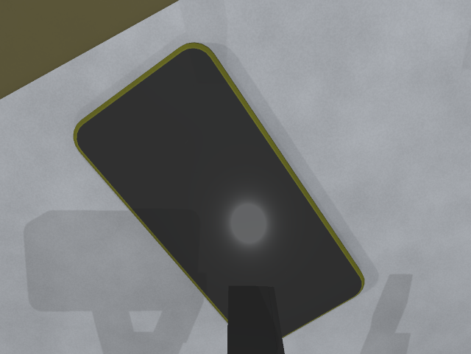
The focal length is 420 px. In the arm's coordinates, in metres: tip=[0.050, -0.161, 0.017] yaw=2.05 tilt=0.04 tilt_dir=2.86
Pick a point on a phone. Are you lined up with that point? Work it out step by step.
Phone: pixel (217, 189)
Where the gripper would land: (338, 179)
Offset right in the image ≈ -0.059 m
Offset up in the image ≈ -0.002 m
Image right, in the arm's axes = (cos(yaw), sin(yaw)) = (cos(2.05), sin(2.05)) = (-0.461, 0.887)
Image up, in the arm's axes = (-sin(yaw), cos(yaw)) = (-0.887, -0.461)
Move = offset right × image right + offset up × image up = -0.059 × (-0.461, 0.887) + (-0.002) × (-0.887, -0.461) = (0.029, -0.051) m
New position = tip + move = (0.050, -0.161) + (0.029, -0.051) = (0.079, -0.212) m
Distance to move = √(0.029² + (-0.051)²) = 0.059 m
Lined up (within 0.02 m)? 0.059 ≥ 0.02, so no
